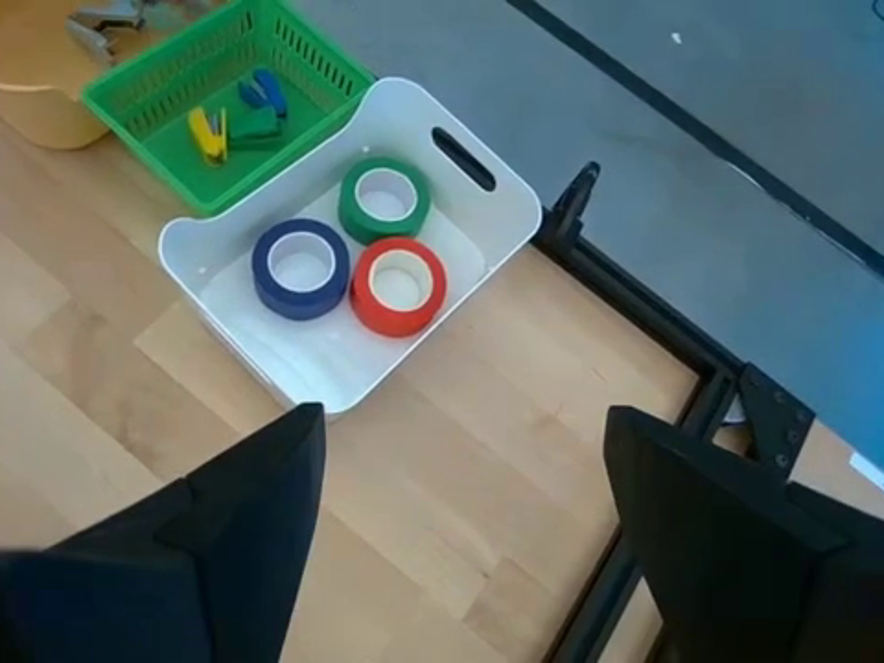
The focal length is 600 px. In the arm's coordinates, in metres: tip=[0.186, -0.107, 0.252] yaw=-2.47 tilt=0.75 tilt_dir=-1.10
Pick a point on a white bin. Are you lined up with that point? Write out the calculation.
White bin: at (463, 175)
Going straight down, the gripper lands at: (350, 520)
Error right in the picture: about 0.061 m
Error up in the picture: about 0.217 m
Picture right, in the arm's axes = (cos(yaw), sin(yaw)) = (cos(-2.47), sin(-2.47)) = (-0.783, -0.622)
Picture up, in the arm's axes = (-sin(yaw), cos(yaw)) = (0.622, -0.783)
Move = error right * picture right + error up * picture up = 0.061 * (-0.783, -0.622) + 0.217 * (0.622, -0.783) = (0.087, -0.208) m
New position = tip + move = (0.186, -0.107) + (0.087, -0.208) = (0.273, -0.315) m
Distance to move = sqrt(0.087^2 + (-0.208)^2) = 0.225 m
Lined up (within 0.02 m)? 0.225 >= 0.02, so no
